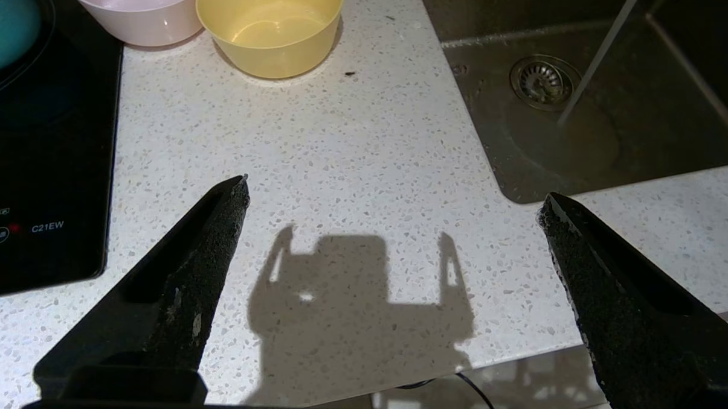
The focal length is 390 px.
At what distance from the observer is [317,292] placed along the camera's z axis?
26.7 cm

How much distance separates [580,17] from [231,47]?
2.014 ft

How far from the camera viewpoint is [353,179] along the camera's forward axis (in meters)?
0.307

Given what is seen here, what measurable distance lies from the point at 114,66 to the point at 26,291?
20.7 cm

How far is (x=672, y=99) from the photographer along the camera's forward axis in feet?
2.002

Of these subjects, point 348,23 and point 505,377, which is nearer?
point 505,377

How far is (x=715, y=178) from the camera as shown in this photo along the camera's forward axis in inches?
12.40

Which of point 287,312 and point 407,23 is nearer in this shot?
point 287,312

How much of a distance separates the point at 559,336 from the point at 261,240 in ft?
0.695

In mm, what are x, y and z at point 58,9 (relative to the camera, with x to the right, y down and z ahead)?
(-306, -195, 388)

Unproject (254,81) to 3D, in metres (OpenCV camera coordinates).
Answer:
(-0.099, -0.111, 0.353)

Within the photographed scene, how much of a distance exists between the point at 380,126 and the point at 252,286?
0.164 meters

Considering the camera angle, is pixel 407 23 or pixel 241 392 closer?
pixel 241 392

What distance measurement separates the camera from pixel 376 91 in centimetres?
34.6

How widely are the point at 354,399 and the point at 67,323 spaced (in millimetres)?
197

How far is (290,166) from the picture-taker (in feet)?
1.027

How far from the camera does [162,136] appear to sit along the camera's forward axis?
329 mm

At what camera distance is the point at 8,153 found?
310 millimetres

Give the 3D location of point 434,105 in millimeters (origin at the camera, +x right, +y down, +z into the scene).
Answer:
(60, -84, 337)

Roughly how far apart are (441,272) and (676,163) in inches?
19.55

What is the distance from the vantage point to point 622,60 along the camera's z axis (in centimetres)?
64.7
